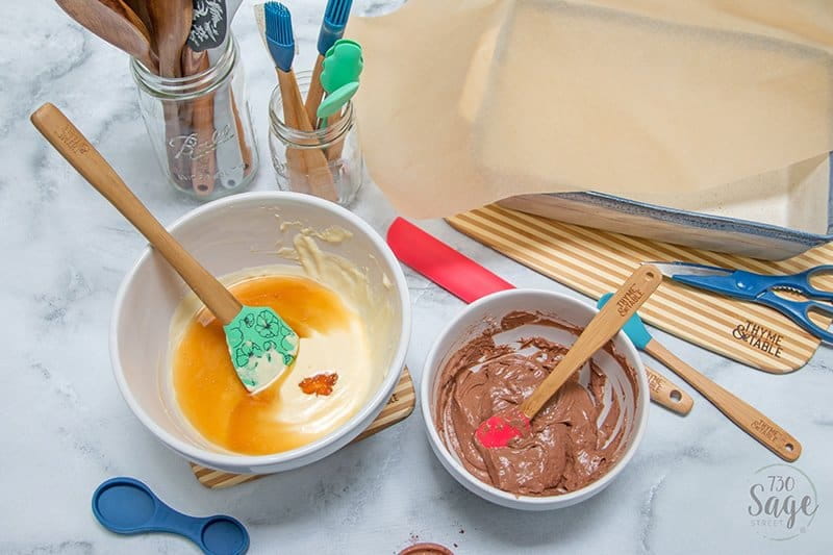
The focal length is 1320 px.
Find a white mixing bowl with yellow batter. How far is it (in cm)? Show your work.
Location: (260, 248)
Edges: (115, 371), (396, 260)
Size in the image = sqrt((396 - 115)**2 + (371 - 260)**2) = 302 px
Real size ~ 23.1 cm
Depth = focal length * real size / size in the image = 1320 * 23.1 / 302 = 101.0 cm
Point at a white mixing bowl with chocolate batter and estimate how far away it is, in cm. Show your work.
Location: (507, 377)
Edges: (440, 335), (624, 467)
Size in the image = sqrt((624 - 440)**2 + (467 - 335)**2) = 226 px
Real size ~ 17.5 cm
Depth = focal length * real size / size in the image = 1320 * 17.5 / 226 = 102.2 cm
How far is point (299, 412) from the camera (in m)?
1.00
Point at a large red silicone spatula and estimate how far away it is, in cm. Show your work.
Location: (485, 284)
Edges: (387, 230), (691, 405)
Size in the image = sqrt((691 - 387)**2 + (405 - 230)**2) = 351 px
Real size ~ 29.5 cm
Depth = focal length * real size / size in the image = 1320 * 29.5 / 351 = 110.9 cm
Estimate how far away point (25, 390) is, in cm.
106.3
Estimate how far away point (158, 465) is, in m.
1.03
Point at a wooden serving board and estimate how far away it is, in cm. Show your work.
Location: (378, 425)
Edges: (201, 483), (415, 398)
Size in the image = sqrt((415 - 201)**2 + (483 - 398)**2) = 230 px
Real size ~ 18.1 cm
Depth = focal length * real size / size in the image = 1320 * 18.1 / 230 = 103.9 cm
